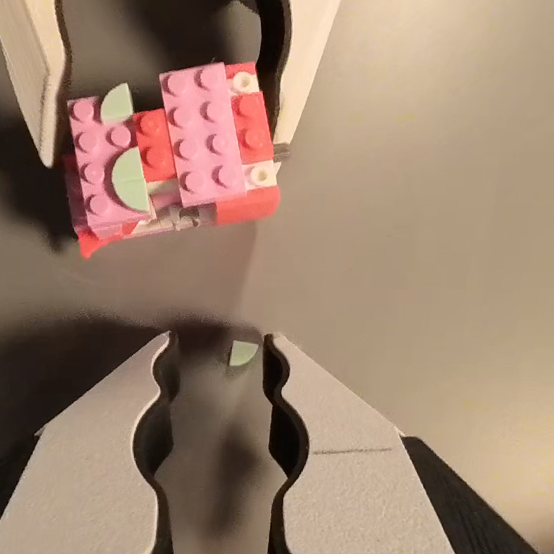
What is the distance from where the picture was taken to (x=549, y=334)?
167 mm

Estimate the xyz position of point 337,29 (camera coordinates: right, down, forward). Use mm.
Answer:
(17, -76, 186)

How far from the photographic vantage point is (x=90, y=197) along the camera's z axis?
0.411 feet

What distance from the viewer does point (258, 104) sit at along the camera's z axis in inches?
5.33

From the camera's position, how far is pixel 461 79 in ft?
0.610

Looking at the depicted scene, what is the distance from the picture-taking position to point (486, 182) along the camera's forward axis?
178mm

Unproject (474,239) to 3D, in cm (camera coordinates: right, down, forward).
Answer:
(6.1, -0.9, 17.3)

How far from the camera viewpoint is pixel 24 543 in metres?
0.063

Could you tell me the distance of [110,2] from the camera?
0.181 m

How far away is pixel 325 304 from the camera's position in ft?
0.533

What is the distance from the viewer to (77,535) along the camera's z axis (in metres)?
0.065

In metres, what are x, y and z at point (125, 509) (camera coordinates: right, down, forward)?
(-0.024, 0.037, 0.071)
